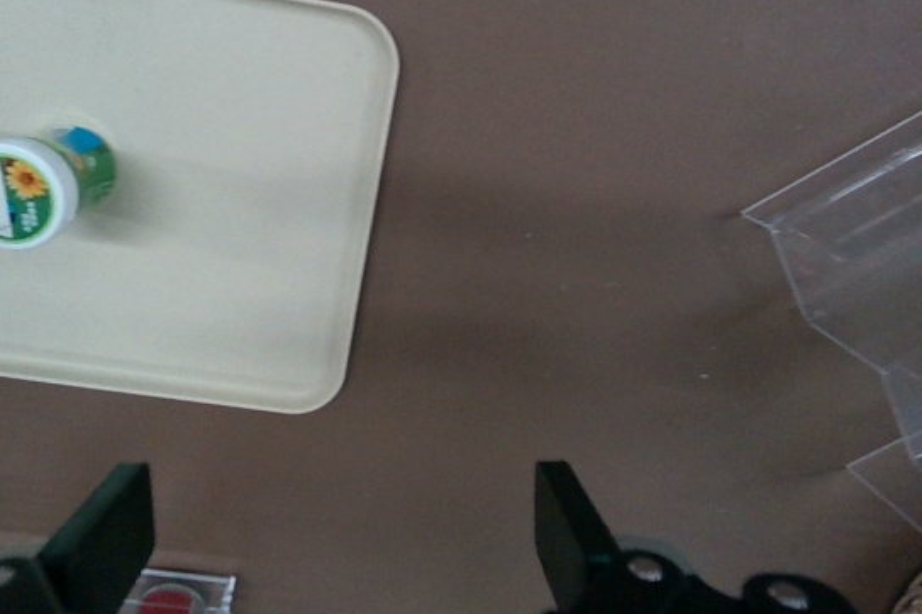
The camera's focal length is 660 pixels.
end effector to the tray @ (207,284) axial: 268 millimetres.
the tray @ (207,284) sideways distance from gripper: Left: 108 millimetres.
